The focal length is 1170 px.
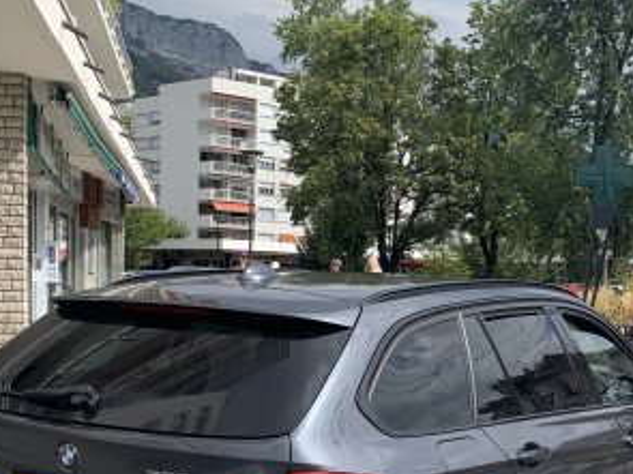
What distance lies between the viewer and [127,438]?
340 cm

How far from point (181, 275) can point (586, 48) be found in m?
31.6

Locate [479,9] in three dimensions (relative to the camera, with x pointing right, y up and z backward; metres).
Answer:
(5.24, 7.23, -38.12)

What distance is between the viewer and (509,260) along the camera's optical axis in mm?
39197

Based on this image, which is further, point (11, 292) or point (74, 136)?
point (74, 136)

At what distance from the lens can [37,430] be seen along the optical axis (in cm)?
360

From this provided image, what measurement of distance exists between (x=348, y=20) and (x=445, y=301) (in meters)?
45.3

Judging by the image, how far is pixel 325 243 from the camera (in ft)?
155

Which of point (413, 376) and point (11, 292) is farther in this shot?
point (11, 292)

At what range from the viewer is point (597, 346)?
5.15 metres

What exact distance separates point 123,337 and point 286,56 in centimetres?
5159

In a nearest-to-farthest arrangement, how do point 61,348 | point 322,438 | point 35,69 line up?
1. point 322,438
2. point 61,348
3. point 35,69

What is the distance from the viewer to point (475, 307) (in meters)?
4.29

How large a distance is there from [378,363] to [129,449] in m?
0.81

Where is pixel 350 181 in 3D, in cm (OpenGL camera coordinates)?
(135, 213, -4575)

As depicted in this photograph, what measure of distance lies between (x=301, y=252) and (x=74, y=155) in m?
32.8

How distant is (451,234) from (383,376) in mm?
43137

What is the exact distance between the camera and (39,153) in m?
15.6

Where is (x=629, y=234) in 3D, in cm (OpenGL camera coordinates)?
(928, 7, -3441)

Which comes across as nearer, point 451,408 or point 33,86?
point 451,408

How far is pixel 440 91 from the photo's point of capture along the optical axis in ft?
153

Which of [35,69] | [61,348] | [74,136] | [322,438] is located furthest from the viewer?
[74,136]

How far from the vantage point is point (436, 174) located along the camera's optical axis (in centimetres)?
4471
